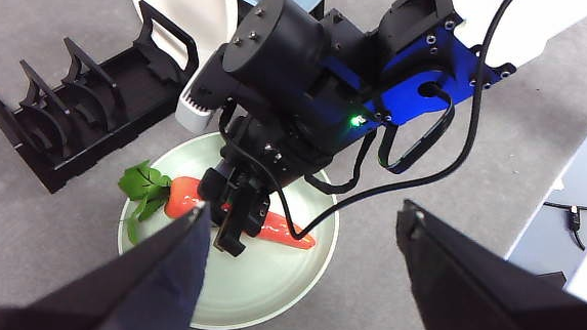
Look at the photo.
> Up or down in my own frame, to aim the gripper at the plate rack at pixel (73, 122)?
down
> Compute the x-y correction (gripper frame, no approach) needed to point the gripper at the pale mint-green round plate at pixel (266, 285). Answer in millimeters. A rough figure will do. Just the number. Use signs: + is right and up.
-36, -209
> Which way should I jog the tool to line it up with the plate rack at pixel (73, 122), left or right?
left
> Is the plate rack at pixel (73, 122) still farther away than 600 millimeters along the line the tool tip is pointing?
no
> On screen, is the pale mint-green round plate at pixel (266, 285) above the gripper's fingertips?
no
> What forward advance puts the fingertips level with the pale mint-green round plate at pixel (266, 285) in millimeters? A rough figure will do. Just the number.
232
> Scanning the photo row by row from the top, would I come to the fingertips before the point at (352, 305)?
yes
